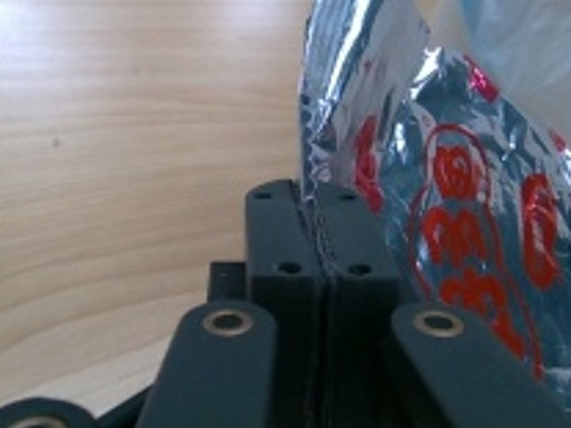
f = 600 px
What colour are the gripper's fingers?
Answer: The gripper's fingers are a dark grey, close to black.
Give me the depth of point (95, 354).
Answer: About 200 mm from the camera.
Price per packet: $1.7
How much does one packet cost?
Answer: One packet costs $1.7.
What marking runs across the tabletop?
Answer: Pale wood grain
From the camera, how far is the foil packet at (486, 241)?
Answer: Looks like 141 mm.
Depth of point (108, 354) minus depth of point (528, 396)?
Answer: 137 mm behind.
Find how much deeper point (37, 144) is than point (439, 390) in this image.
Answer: 196 mm farther.
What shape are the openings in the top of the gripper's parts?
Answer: The openings are round.
